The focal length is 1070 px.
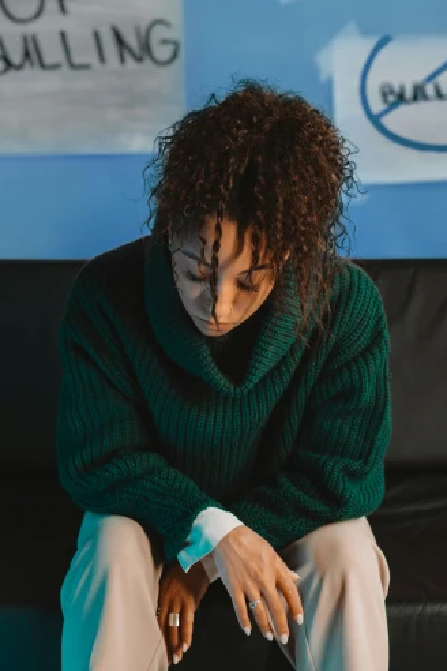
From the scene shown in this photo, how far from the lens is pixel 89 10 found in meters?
2.02

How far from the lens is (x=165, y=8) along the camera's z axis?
203 centimetres

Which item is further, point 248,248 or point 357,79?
point 357,79

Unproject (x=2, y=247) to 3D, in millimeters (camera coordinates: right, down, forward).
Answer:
(-440, -174, 2117)

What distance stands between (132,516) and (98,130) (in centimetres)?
95

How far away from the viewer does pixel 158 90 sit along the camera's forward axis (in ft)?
6.75

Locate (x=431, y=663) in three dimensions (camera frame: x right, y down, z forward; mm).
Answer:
(264, 417, 1395)

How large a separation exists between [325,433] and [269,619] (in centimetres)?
25

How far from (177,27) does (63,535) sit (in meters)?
1.01

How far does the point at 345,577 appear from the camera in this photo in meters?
1.28

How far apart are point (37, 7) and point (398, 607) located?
1.29 m

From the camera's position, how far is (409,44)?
2.07 m

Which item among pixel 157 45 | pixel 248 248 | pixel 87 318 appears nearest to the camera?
pixel 248 248

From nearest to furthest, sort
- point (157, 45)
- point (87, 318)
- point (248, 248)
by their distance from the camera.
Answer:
point (248, 248)
point (87, 318)
point (157, 45)

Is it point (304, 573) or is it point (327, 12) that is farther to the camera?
point (327, 12)

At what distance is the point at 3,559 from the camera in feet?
4.86

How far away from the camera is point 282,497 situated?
1.37 meters

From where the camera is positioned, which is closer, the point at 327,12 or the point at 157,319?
the point at 157,319

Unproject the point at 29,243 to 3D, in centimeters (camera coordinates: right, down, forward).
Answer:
(-39, -18, 212)

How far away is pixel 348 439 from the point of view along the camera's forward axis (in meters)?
1.39

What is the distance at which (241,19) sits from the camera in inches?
80.5

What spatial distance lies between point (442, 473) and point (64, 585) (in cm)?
80

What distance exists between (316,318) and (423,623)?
1.34 feet
